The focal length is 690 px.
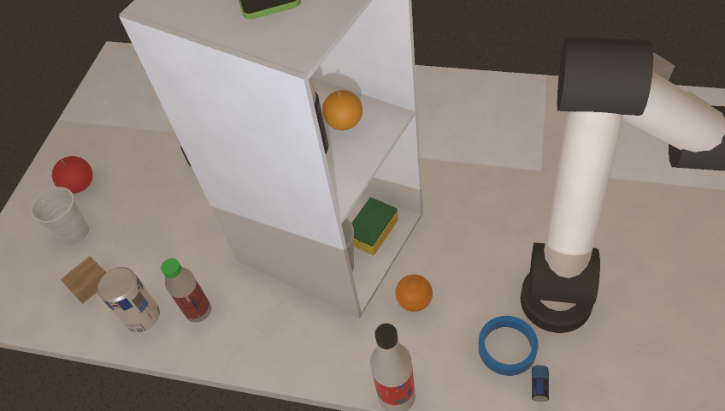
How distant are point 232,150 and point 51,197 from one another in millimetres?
562

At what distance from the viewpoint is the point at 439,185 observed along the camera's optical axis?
134.5cm

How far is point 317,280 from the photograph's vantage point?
116.0cm

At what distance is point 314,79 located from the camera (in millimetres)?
1138

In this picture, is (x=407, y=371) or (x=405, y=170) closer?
(x=407, y=371)

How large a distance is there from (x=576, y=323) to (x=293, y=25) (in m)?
0.666

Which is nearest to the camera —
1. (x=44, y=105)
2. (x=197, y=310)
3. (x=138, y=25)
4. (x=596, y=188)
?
(x=138, y=25)

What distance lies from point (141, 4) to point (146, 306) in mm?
550

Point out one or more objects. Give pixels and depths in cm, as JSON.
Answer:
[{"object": "block", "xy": [84, 279], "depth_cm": 125.9}, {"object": "sponge", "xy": [374, 225], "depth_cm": 125.1}, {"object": "can", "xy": [128, 299], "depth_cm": 113.8}]

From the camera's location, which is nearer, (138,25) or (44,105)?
(138,25)

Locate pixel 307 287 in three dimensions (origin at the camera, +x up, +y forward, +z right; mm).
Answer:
(-143, 1209, -96)

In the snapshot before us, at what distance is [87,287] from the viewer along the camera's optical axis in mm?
1257

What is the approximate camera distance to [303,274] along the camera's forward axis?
117.1 cm

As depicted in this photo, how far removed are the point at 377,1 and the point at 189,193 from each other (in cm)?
64.4

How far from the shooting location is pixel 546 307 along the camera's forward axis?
113.5 cm

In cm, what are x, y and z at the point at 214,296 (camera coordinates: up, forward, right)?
(-16.5, 125.2, -26.8)

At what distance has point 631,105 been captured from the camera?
2.690 ft

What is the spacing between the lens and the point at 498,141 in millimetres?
1393
